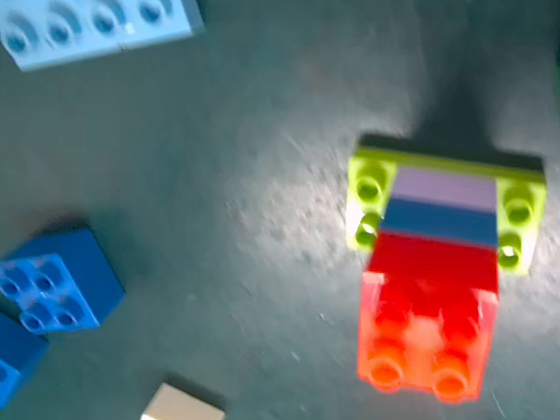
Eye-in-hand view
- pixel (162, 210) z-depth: 0.22 m
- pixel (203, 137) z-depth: 0.20 m
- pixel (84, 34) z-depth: 0.19 m
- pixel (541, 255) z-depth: 0.17 m
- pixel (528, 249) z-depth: 0.17 m
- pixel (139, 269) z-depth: 0.24 m
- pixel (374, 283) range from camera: 0.13 m
